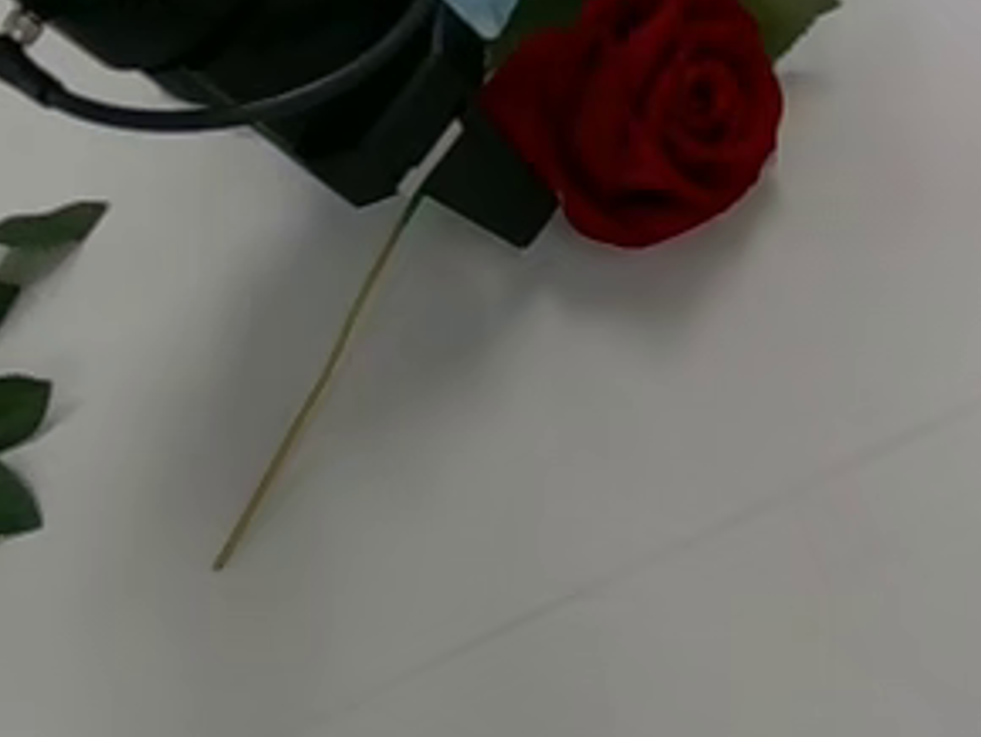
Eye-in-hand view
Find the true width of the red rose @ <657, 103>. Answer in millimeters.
80 mm
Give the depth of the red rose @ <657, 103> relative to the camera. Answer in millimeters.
401 mm
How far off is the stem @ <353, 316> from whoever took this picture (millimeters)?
489 mm
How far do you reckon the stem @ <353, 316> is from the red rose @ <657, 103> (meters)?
0.147 m
